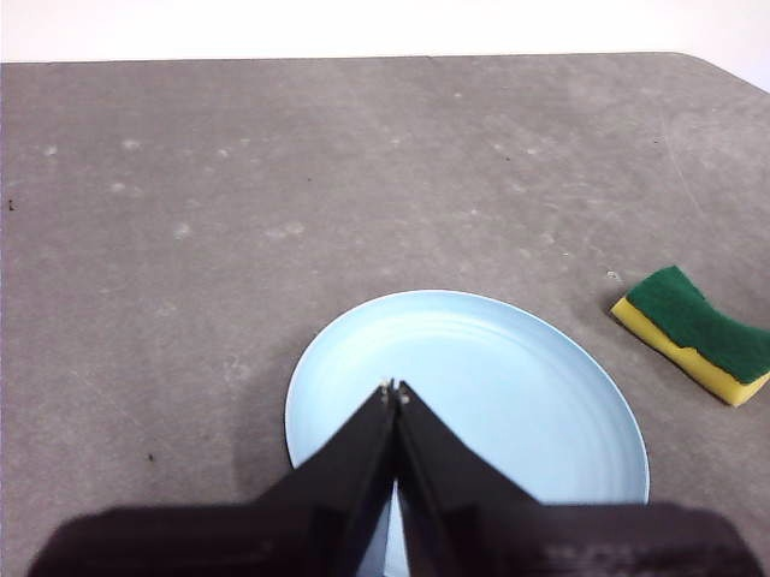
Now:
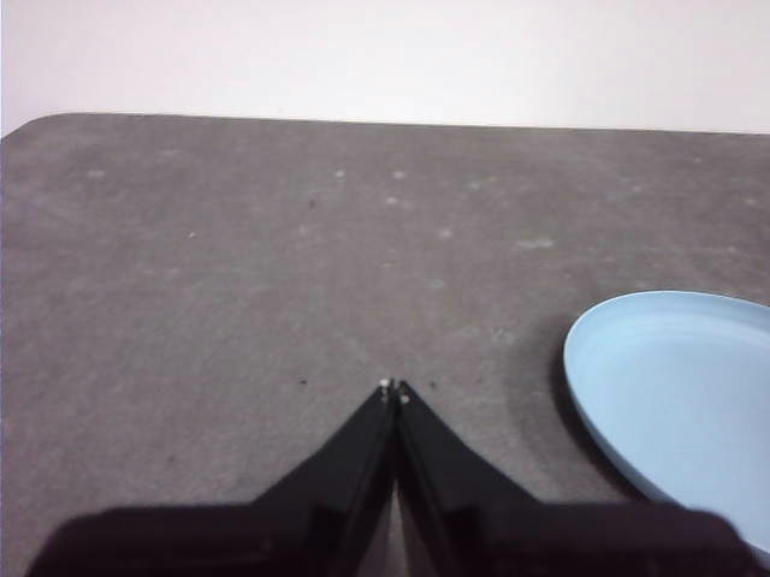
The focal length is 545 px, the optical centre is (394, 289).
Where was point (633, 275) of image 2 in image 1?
[380, 261]
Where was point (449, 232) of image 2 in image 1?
[188, 228]
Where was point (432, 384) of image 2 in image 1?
[150, 455]
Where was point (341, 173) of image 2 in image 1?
[52, 150]
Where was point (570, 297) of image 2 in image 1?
[315, 301]
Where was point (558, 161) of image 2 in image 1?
[320, 108]
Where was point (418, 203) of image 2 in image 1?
[151, 188]
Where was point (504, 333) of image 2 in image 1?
[240, 365]
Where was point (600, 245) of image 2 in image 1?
[352, 224]
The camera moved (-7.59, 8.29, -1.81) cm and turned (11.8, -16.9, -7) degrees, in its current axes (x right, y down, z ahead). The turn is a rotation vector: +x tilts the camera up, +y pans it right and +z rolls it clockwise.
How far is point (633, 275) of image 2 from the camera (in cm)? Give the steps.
Same point in image 1: (380, 261)
Lens distortion: small
With the camera's turn undone = (380, 261) rotated by (-11.8, 16.9, 7) degrees = (542, 384)
Disparity in y = 384 - 275 = 109 px
Pixels from centre = 384 - 289 = 95 px
Depth = (focal length * move down - pixels from centre * move ahead) / disparity = (545 * 8.29 - 95 * (-1.81)) / 109 = (4518.05 - (-171.95)) / 109 = 4690 / 109 = 43.0 cm
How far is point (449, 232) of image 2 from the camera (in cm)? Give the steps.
Same point in image 1: (188, 228)
Lens distortion: small
With the camera's turn undone = (188, 228) rotated by (-11.8, 16.9, 7) degrees = (360, 328)
Disparity in y = 328 - 232 = 96 px
Pixels from centre = 328 - 289 = 39 px
Depth = (focal length * move down - pixels from centre * move ahead) / disparity = (545 * 8.29 - 39 * (-1.81)) / 96 = (4518.05 - (-70.59)) / 96 = 4588.64 / 96 = 47.8 cm
